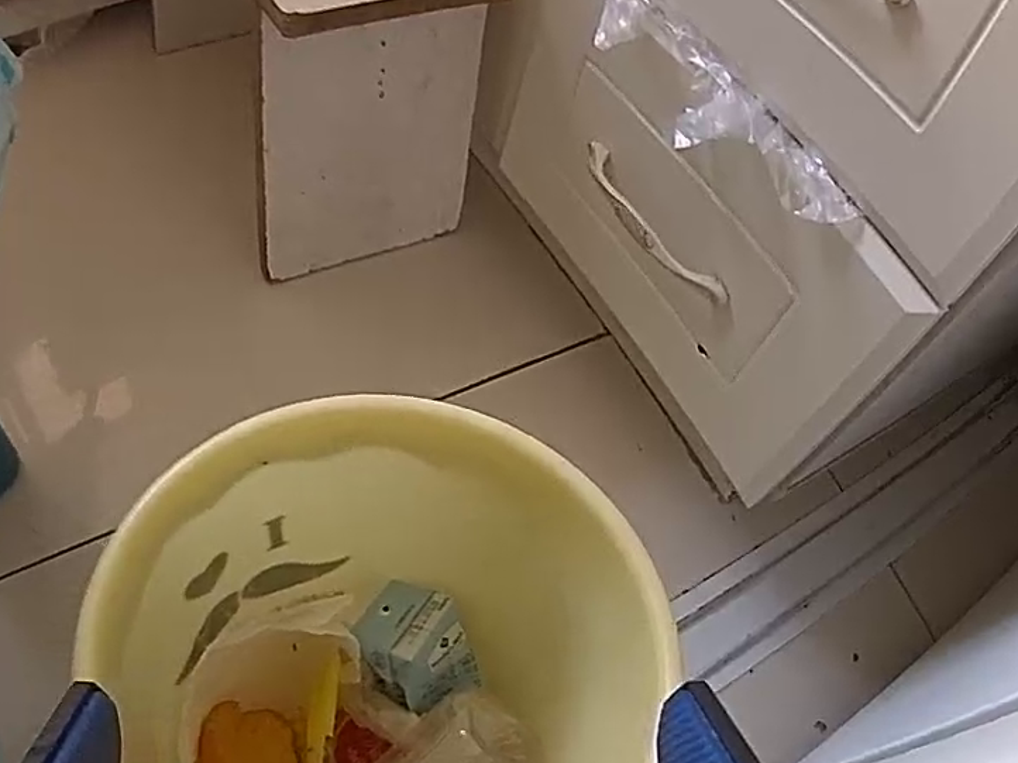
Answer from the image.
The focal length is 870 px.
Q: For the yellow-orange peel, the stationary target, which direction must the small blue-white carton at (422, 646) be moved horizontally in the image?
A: left
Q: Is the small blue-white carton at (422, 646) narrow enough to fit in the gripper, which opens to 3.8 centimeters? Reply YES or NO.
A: NO
